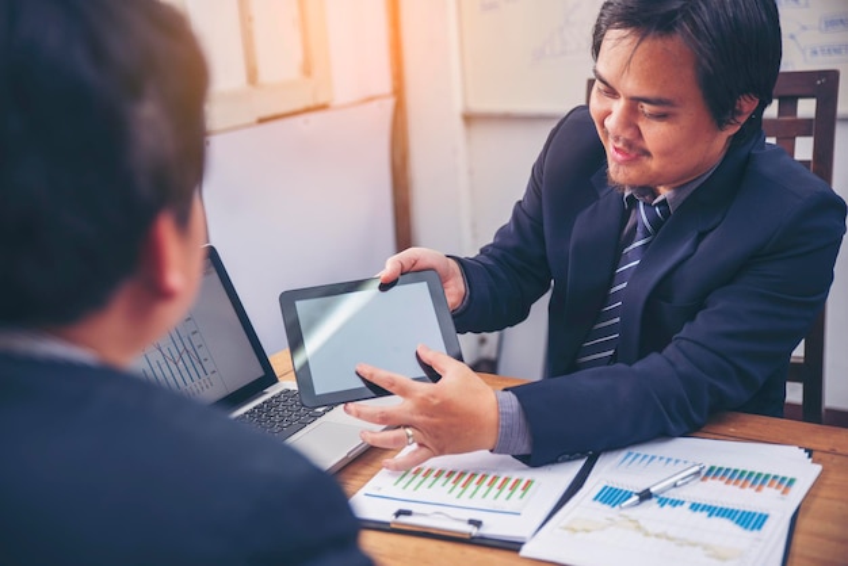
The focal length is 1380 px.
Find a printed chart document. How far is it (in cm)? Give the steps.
Position in the image: (465, 497)
Edge pixels: (351, 503), (570, 484)
Size in pixels = √((570 − 351)² + (503 − 484)²) = 220 px
Actual size ≈ 25.8 cm
Depth = focal length × actual size / size in pixels = 1380 × 25.8 / 220 = 161.8 cm
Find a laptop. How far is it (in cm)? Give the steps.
Position in the image: (244, 375)
Edge pixels: (182, 321), (350, 459)
Size in pixels = √((350 − 182)² + (459 − 321)²) = 217 px
Actual size ≈ 28.9 cm
Depth = focal length × actual size / size in pixels = 1380 × 28.9 / 217 = 183.8 cm
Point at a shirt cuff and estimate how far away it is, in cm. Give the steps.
Position in the image: (511, 427)
Edge pixels: (505, 392), (516, 455)
Size in pixels = √((516 − 505)² + (455 − 392)²) = 64 px
Actual size ≈ 7.8 cm
Depth = focal length × actual size / size in pixels = 1380 × 7.8 / 64 = 168.2 cm
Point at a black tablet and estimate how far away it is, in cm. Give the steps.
Position in the image: (363, 333)
Edge pixels: (291, 354), (449, 309)
Size in pixels = √((449 − 291)² + (354 − 309)²) = 164 px
Actual size ≈ 21.0 cm
Depth = focal length × actual size / size in pixels = 1380 × 21.0 / 164 = 176.7 cm
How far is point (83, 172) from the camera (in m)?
1.048
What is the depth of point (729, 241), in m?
1.875
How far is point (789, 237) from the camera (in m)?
1.853
